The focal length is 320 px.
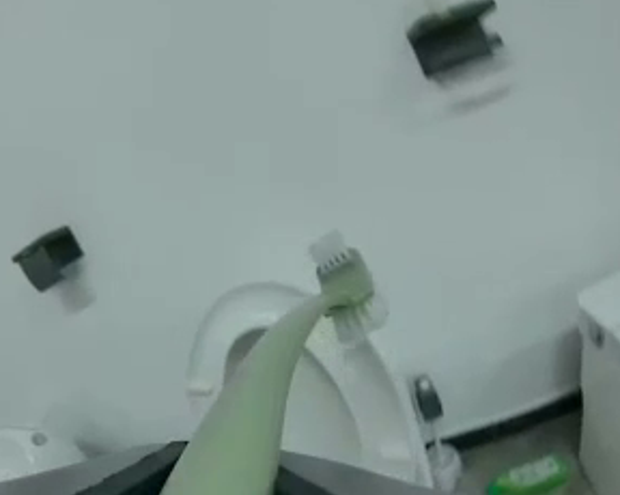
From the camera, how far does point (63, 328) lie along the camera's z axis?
32.20 inches

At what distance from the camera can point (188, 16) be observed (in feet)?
2.053

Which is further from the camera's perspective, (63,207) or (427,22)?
(63,207)

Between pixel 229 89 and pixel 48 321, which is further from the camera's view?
pixel 48 321

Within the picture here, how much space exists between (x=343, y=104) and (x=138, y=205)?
536 mm

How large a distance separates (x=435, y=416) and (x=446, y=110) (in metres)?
0.723

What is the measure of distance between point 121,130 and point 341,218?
0.568 m

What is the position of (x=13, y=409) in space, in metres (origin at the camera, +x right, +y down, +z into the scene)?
(-1.268, 0.723, 0.922)

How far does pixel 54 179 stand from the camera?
0.700m

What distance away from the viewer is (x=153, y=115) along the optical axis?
679 millimetres

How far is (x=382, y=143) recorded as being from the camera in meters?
0.724

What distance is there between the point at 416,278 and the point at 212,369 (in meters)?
0.542

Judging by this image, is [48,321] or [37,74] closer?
[37,74]

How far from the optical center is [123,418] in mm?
916

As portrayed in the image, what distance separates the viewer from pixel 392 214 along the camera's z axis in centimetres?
76.5

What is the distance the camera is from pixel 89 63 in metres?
0.632

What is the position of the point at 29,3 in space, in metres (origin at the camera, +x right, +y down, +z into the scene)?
(-0.692, -0.715, 0.563)

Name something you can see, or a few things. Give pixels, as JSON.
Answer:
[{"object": "handle", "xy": [233, 437]}]
